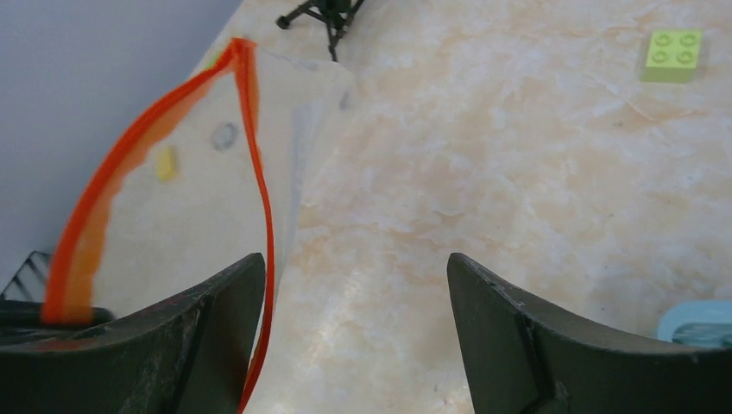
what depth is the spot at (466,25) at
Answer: 40.1 cm
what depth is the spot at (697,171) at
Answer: 27.4 cm
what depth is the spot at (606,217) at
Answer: 28.6 cm
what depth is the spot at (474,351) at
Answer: 11.4 cm
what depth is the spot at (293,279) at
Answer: 37.0 cm
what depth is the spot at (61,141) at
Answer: 51.8 cm
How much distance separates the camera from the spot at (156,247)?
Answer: 45.7 cm
